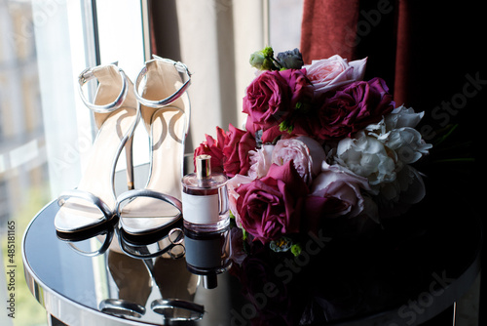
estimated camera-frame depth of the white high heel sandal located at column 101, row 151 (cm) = 101.8
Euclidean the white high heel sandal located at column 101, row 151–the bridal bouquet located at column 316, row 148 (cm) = 33.2
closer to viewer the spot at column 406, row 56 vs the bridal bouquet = bridal bouquet
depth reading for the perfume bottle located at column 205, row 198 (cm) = 85.9
